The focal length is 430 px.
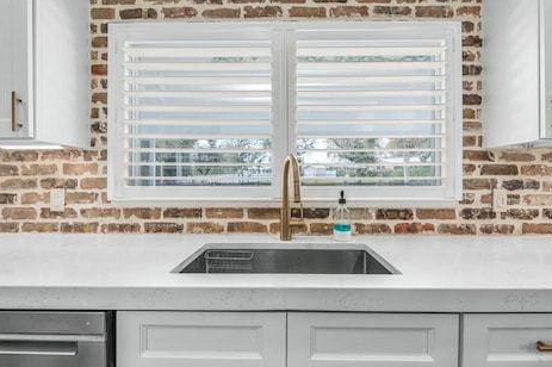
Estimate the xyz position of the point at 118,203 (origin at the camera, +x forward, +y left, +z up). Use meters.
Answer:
(2.14, 0.78, -0.10)

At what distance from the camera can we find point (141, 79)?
83.8 inches

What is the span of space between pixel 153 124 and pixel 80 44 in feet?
1.61

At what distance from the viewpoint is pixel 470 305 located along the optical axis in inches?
46.4

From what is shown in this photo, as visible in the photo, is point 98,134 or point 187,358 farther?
point 98,134

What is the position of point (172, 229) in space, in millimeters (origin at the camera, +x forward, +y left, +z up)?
(2144, 514, -227)

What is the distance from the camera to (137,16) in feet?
6.94

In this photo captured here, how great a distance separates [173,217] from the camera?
2.14 metres

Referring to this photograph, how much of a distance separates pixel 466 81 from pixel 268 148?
3.37ft

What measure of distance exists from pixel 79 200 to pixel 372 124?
1.50 metres

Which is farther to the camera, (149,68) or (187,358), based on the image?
(149,68)

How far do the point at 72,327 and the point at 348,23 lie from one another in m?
1.73

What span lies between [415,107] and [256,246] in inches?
39.6

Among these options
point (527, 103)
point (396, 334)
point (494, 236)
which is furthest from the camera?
point (494, 236)

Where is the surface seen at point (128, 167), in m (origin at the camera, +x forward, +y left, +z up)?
(2.17, 0.74, 0.08)

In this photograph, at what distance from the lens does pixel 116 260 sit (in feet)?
5.11

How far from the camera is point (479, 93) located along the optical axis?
2.05 meters

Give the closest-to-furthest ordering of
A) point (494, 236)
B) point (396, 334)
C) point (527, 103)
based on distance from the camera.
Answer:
point (396, 334) < point (527, 103) < point (494, 236)

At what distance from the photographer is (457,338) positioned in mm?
1189

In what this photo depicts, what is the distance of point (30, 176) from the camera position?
216 centimetres

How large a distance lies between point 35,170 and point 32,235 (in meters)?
0.32

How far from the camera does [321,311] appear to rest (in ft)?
3.97

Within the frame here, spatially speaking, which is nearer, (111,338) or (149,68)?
(111,338)
